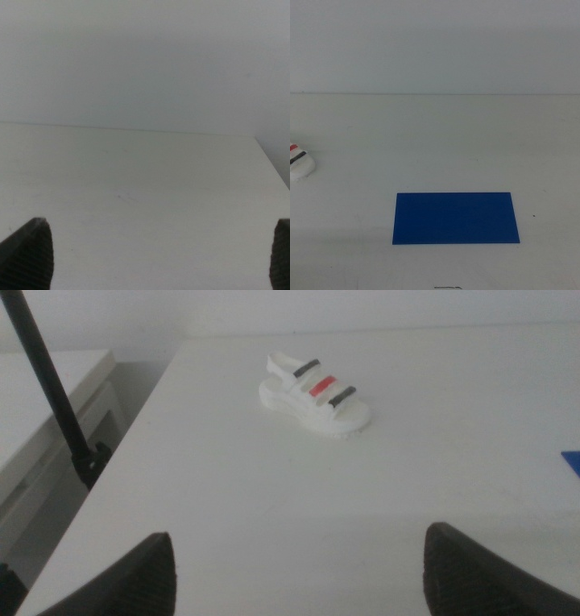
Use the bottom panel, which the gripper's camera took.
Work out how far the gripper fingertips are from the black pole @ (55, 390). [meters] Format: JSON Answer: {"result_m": 0.404}
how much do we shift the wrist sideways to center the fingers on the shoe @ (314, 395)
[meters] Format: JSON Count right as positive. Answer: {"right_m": 0.020}
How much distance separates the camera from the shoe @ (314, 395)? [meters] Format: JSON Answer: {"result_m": 0.390}
